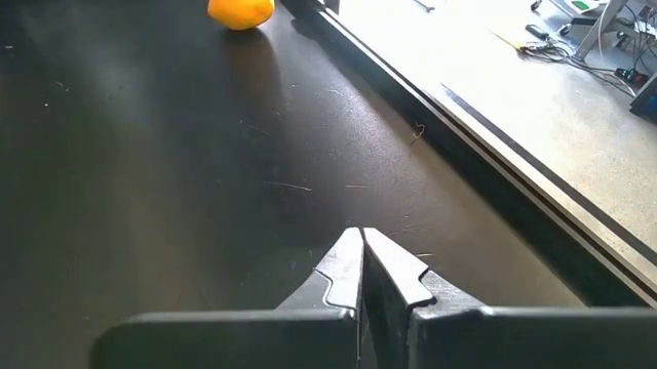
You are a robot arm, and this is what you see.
### From where the camera sits, does point (621, 89) lie nearer than point (542, 157)?
Options: Yes | No
No

### From where the camera sits, does point (126, 188) lie nearer than point (507, 91)?
Options: Yes | No
Yes

### From where the camera sits, does point (494, 47) lie nearer than point (234, 95)?
Options: Yes | No
No

### I want to know how far point (378, 210) is from point (234, 95).
Options: 28 centimetres | 19 centimetres | 12 centimetres | 8 centimetres
19 centimetres

### Can you measure point (621, 89) to point (507, 91)?
Options: 92 centimetres | 24 centimetres | 59 centimetres | 38 centimetres
92 centimetres

